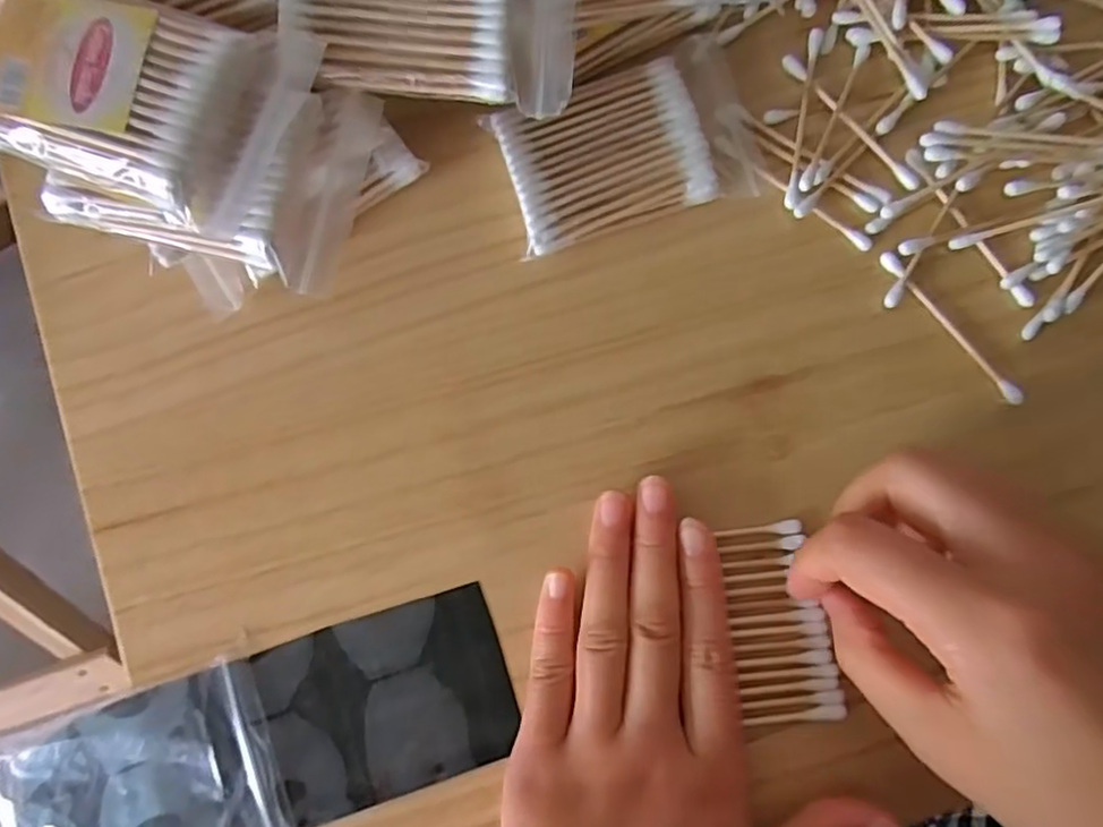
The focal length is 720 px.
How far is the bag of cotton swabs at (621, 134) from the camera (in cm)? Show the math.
Edge pixels: (511, 182), (743, 108)
Physical size ≈ 9.0 cm
Size in the image = √((743 - 511)² + (182 - 108)²) = 244 px
Distance = focal length · physical size / size in the image = 720 · 9.0 / 244 = 26.6 cm
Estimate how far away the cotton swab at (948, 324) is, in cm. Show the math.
Edge pixels: (880, 255), (1021, 402)
Physical size ≈ 7.4 cm
Size in the image = √((1021 - 880)² + (402 - 255)²) = 204 px
Distance = focal length · physical size / size in the image = 720 · 7.4 / 204 = 26.1 cm
